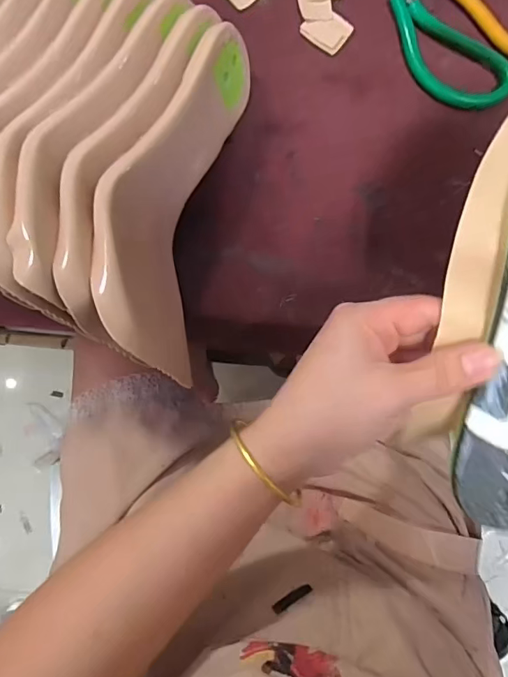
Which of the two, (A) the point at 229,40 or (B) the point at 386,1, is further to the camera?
(B) the point at 386,1

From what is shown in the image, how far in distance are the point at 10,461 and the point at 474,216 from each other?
3.605 ft

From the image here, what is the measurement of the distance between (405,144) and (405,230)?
0.06m

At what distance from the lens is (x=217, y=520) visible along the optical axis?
230 mm

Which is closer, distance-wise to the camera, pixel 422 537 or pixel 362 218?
pixel 362 218

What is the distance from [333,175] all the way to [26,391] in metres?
0.92

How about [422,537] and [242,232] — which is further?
[422,537]

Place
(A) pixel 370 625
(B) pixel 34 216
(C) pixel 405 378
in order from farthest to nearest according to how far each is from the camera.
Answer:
(A) pixel 370 625 → (B) pixel 34 216 → (C) pixel 405 378

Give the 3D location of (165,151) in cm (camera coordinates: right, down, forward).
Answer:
(-5.5, -11.7, 28.9)

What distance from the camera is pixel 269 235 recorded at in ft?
1.10

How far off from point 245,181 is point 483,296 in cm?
18.6

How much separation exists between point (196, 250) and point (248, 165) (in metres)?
0.07

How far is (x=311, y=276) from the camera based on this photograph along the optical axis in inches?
13.26

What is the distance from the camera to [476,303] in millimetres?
228

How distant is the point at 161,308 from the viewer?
291mm

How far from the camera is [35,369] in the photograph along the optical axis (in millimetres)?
1033

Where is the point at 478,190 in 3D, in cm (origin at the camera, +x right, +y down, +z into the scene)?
(10.5, -6.9, 21.7)

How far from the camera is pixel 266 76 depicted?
34.2 centimetres

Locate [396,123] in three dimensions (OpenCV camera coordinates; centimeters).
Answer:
(10.3, -15.5, 33.3)

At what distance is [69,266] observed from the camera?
0.25 m

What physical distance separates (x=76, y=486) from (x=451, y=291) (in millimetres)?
331

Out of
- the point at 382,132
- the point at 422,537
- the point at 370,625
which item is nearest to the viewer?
the point at 370,625

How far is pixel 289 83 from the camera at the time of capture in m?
0.34
